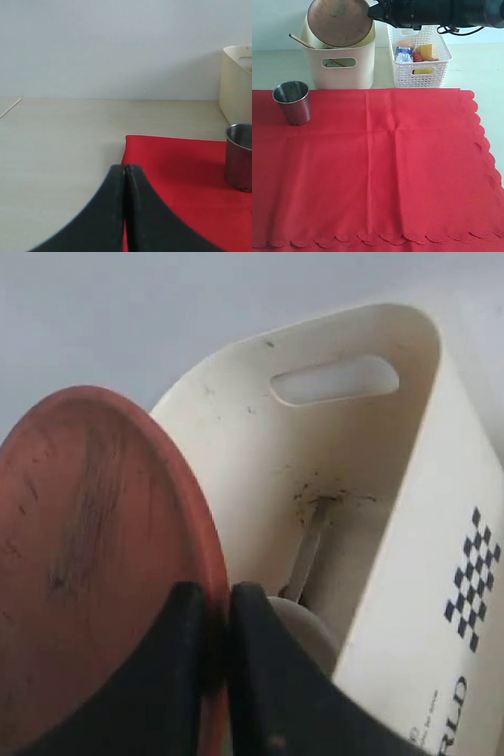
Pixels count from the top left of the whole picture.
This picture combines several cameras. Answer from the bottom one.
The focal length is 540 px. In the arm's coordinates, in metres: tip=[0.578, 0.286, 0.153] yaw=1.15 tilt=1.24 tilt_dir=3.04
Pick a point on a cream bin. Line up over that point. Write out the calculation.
Cream bin: pixel (434, 560)
Spot straight below the gripper: (390, 720)
Error right in the picture: about 0.028 m
Error up in the picture: about 0.045 m
Picture right, in the arm's axes = (cos(yaw), sin(yaw)) = (cos(1.15), sin(1.15)) = (0.408, 0.913)
Picture up, in the arm's axes = (-sin(yaw), cos(yaw)) = (-0.913, 0.408)
Move = error right * picture right + error up * picture up = 0.028 * (0.408, 0.913) + 0.045 * (-0.913, 0.408) = (-0.030, 0.044) m
New position = tip + move = (0.578, 0.286) + (-0.030, 0.044) = (0.548, 0.330) m
Distance to move = sqrt((-0.030)^2 + 0.044^2) = 0.053 m
Lined up to begin with (within 0.02 m)? 0.053 >= 0.02, so no
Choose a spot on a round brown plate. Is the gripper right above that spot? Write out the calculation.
Round brown plate: pixel (79, 569)
Spot straight below the gripper: (390, 720)
Error right in the picture: about -0.046 m
Error up in the picture: about 0.030 m
Picture right, in the arm's axes = (cos(yaw), sin(yaw)) = (cos(1.15), sin(1.15)) = (0.408, 0.913)
Picture up, in the arm's axes = (-sin(yaw), cos(yaw)) = (-0.913, 0.408)
Move = error right * picture right + error up * picture up = -0.046 * (0.408, 0.913) + 0.030 * (-0.913, 0.408) = (-0.046, -0.030) m
New position = tip + move = (0.578, 0.286) + (-0.046, -0.030) = (0.532, 0.256) m
Distance to move = sqrt((-0.046)^2 + (-0.030)^2) = 0.055 m
Lined up (within 0.02 m)? 0.055 >= 0.02, so no
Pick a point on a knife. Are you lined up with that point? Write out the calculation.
Knife: pixel (305, 549)
Spot straight below the gripper: (390, 720)
Error right in the picture: about -0.078 m
Error up in the picture: about 0.155 m
Picture right, in the arm's axes = (cos(yaw), sin(yaw)) = (cos(1.15), sin(1.15)) = (0.408, 0.913)
Picture up, in the arm's axes = (-sin(yaw), cos(yaw)) = (-0.913, 0.408)
Move = error right * picture right + error up * picture up = -0.078 * (0.408, 0.913) + 0.155 * (-0.913, 0.408) = (-0.173, -0.008) m
New position = tip + move = (0.578, 0.286) + (-0.173, -0.008) = (0.405, 0.278) m
Distance to move = sqrt((-0.173)^2 + (-0.008)^2) = 0.173 m
Lined up (within 0.02 m)? 0.173 >= 0.02, so no
